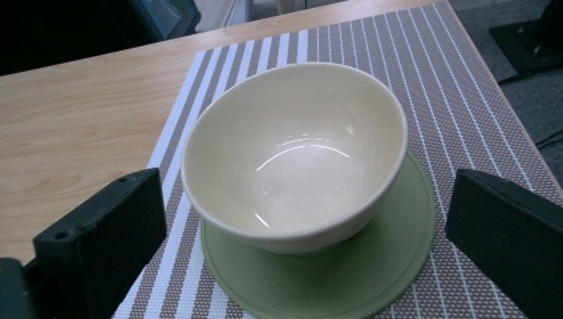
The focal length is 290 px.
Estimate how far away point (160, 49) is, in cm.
41.8
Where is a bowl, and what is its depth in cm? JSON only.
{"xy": [296, 148], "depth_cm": 21.3}
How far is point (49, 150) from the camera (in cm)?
33.1
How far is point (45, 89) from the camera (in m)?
0.436
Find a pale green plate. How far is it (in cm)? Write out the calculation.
Pixel: (340, 282)
Edge pixels: (221, 287), (434, 219)
Size in pixels = √((434 − 221)² + (287 − 219)²) = 224 px
True size ≈ 13.6 cm
Distance from the camera = focal length × true size ÷ size in pixels = 290 × 13.6 ÷ 224 = 17.6 cm
